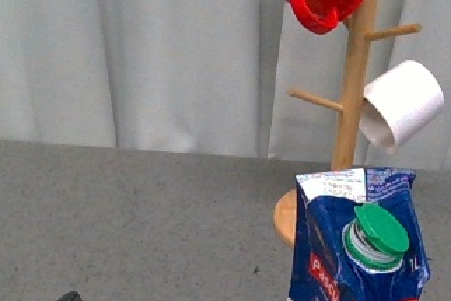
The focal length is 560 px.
For the small white cup seen at [402, 98], the width is 0.062 m.
Between the wooden mug tree seen at [363, 34] and the small white cup seen at [402, 98], the distance is 0.076 m.
In the real world, the longest dimension of the small white cup seen at [402, 98] is about 0.090 m.
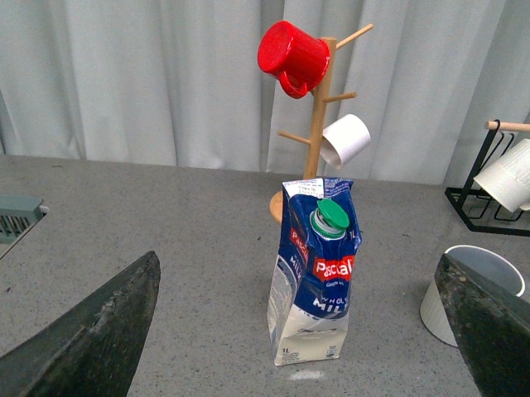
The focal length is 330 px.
For the red mug seen at [295, 57], the width is 0.065 m.
Between the wooden mug tree seen at [320, 93] and the small white cup seen at [505, 179], the distance is 0.330 m.
In the real world, the longest dimension of the red mug seen at [295, 57] is about 0.092 m.
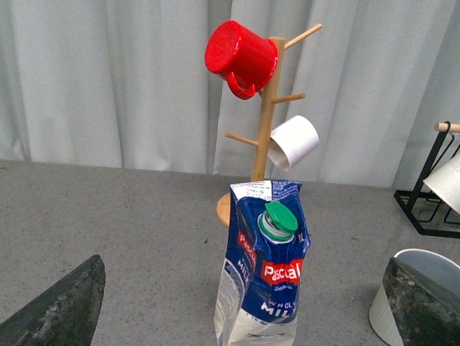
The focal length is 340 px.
Between the red mug seen at [241, 56] and the small white cup seen at [456, 180], the distance is 0.394 m.
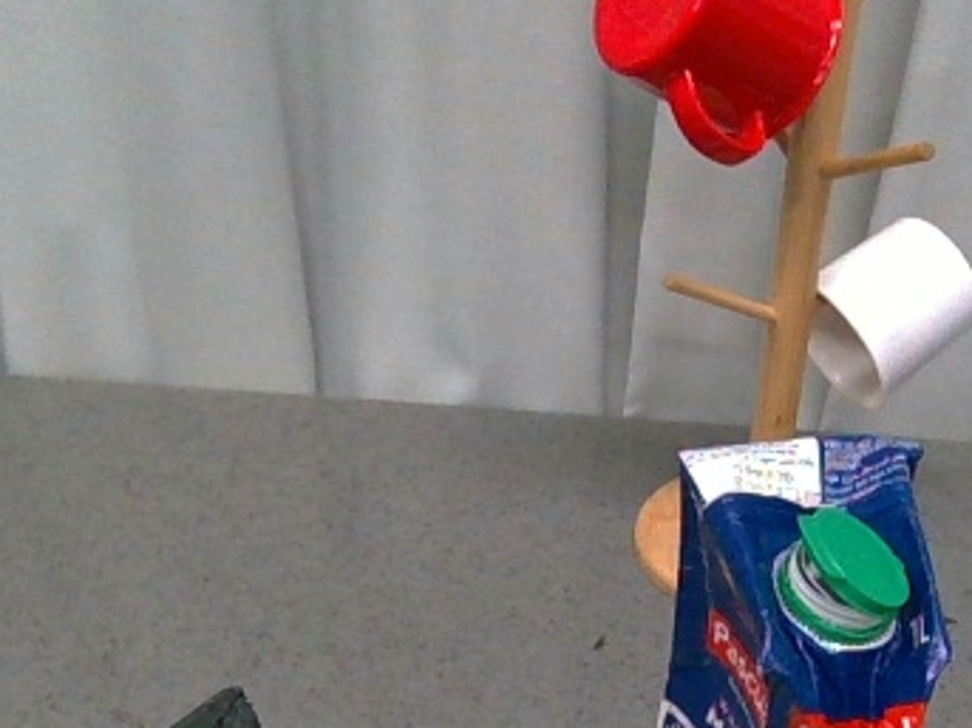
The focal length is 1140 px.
Between the wooden mug tree seen at [811, 143] and the red mug seen at [724, 21], the distance is 0.083 m.
